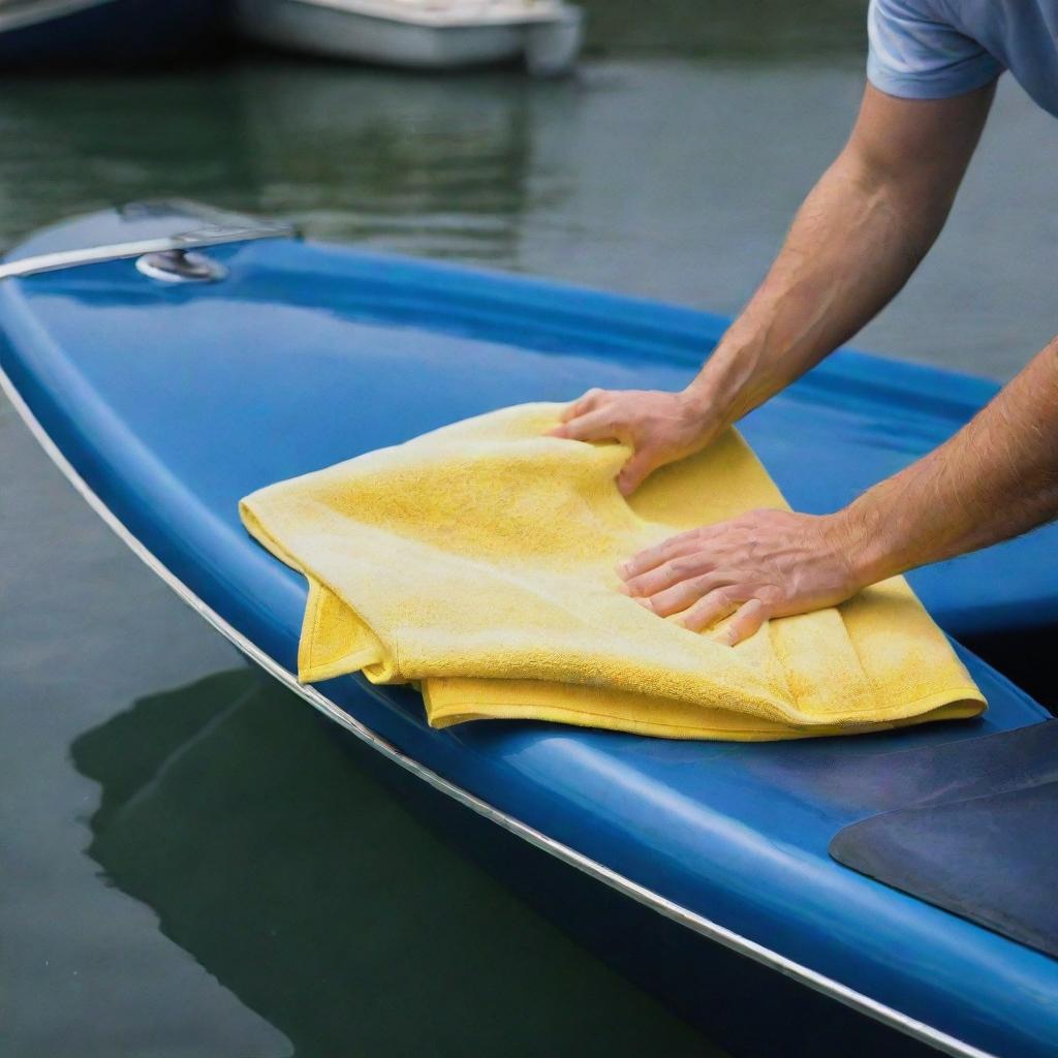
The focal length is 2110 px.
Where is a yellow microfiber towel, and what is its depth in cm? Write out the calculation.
Pixel: (547, 595)
Edges: (240, 510), (981, 695)
Size in pixels = sqrt((981 - 240)^2 + (695 - 510)^2) = 764 px
True size ≈ 56.0 cm
Distance = focal length * true size / size in pixels = 2110 * 56.0 / 764 = 154.7 cm
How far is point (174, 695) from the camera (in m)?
2.181
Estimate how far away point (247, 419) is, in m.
1.921
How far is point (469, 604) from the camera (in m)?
1.529
